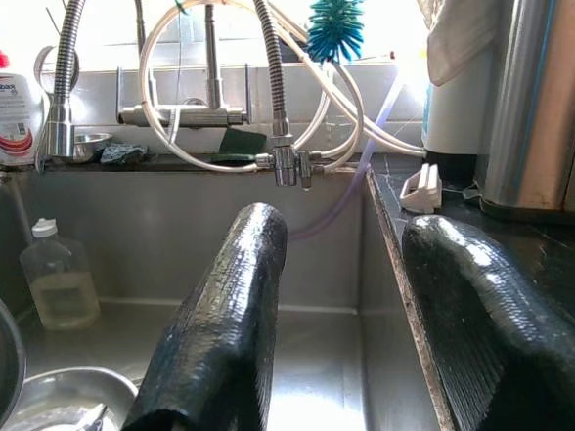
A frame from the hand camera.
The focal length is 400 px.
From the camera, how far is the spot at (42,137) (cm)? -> Approximately 57 cm.
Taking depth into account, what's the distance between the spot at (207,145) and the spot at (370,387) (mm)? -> I'd say 400 mm.
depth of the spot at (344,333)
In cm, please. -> Roughly 54 cm from the viewpoint.
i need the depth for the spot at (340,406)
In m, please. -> I'd say 0.44 m.
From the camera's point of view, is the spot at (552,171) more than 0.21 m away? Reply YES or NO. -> YES
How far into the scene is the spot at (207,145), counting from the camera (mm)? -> Approximately 591 mm.
